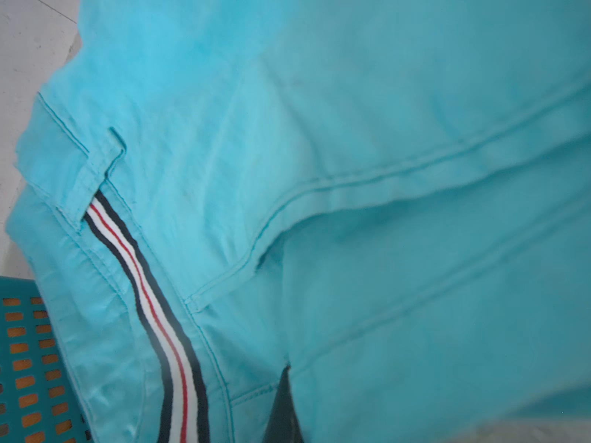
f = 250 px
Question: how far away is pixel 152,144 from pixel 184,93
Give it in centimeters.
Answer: They're about 2.9 centimeters apart.

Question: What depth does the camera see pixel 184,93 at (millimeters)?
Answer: Approximately 118 millimeters.

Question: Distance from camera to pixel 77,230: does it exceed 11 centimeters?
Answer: yes

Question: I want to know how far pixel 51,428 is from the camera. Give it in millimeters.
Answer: Close to 142 millimeters.

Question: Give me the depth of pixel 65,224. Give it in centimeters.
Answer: 16.1 centimeters from the camera.

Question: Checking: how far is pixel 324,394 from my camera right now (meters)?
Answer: 0.074 meters.

